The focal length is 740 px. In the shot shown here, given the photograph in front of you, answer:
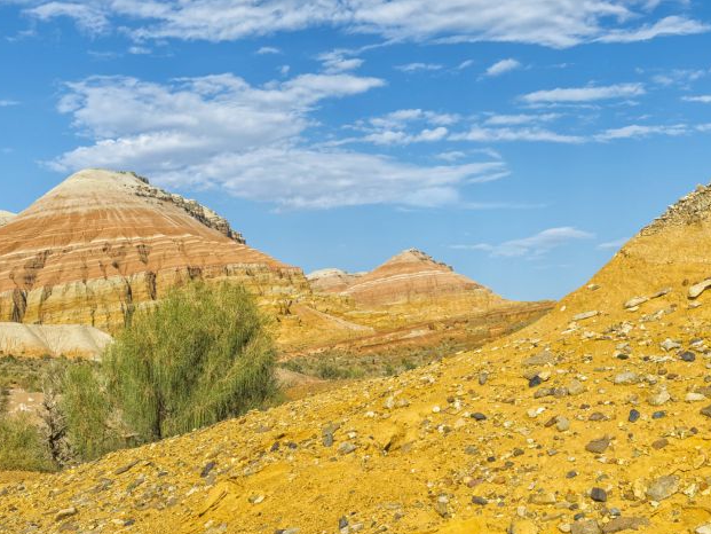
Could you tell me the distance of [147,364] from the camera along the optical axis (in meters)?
17.2

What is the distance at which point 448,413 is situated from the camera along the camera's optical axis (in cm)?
952

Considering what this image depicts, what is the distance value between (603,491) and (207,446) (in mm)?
6543

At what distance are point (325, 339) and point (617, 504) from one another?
67.7 metres

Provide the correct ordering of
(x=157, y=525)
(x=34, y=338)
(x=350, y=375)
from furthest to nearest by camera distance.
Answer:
(x=34, y=338) → (x=350, y=375) → (x=157, y=525)

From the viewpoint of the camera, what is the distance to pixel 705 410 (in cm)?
769

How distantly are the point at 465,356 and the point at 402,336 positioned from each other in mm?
55444

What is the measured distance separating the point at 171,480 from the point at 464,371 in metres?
4.46

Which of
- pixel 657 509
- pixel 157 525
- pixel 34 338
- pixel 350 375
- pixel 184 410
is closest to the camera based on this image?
pixel 657 509

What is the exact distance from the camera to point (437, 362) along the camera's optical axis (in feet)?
41.2

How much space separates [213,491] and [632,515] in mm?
5281

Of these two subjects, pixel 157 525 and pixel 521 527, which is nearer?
pixel 521 527

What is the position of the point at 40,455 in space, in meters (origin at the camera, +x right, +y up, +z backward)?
(-8.10, -4.85, -19.29)

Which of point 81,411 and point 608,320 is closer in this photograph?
point 608,320

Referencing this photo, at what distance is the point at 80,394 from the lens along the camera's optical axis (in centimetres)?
1828

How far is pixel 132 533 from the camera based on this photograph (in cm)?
948

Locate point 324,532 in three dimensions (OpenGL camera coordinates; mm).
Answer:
(-328, -2828, -7935)

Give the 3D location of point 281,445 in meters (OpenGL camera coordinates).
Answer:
(-1.04, -2.49, -10.41)

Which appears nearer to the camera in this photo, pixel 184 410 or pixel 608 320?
pixel 608 320

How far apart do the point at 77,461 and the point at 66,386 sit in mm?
1842

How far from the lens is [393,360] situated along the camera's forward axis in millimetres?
50625

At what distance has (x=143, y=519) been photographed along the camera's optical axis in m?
9.75

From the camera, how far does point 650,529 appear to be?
6.52 m
